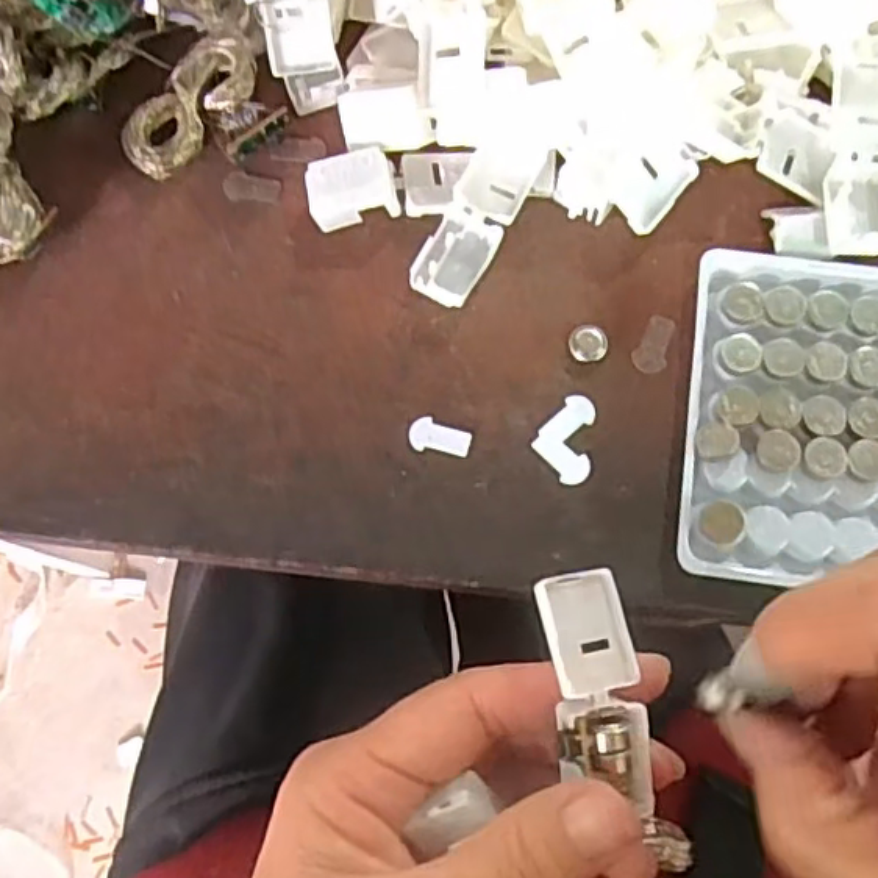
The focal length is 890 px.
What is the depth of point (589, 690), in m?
0.199
